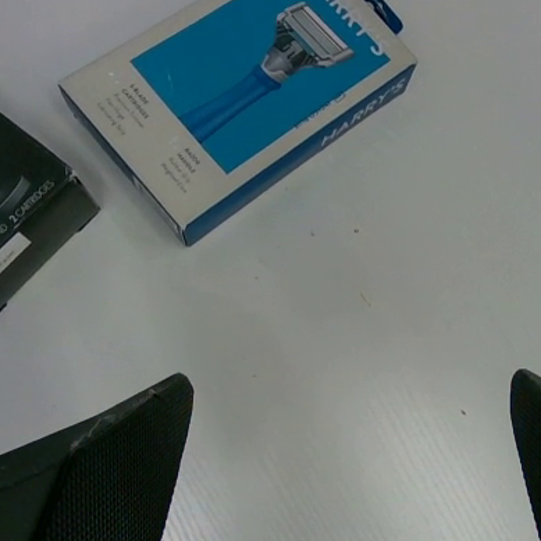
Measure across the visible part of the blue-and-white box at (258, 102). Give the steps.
Physical span ≈ 11.5 cm
Endpoints: (189, 5), (301, 161)
Apparent span = √((301 - 189)² + (161 - 5)²) = 192 px
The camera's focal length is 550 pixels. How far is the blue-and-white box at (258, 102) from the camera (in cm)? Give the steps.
Depth = focal length × physical span / apparent span = 550 × 11.5 / 192 = 32.9 cm
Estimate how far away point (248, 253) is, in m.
0.344
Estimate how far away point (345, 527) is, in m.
0.325
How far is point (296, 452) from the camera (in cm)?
32.8
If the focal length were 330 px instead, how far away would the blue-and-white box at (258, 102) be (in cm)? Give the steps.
Depth = focal length × physical span / apparent span = 330 × 11.5 / 192 = 19.8 cm
